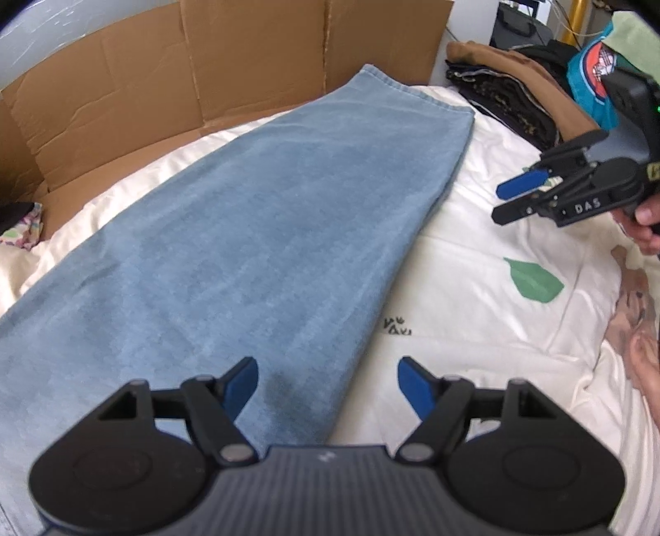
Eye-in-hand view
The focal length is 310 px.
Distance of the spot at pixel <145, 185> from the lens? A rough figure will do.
0.29 m
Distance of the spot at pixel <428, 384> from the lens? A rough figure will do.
0.11 m
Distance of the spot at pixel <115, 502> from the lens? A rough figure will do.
0.04 m
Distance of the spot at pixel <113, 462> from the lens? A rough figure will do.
0.05 m
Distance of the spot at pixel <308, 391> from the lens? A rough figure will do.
0.19 m
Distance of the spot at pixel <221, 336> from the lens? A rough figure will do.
0.20 m
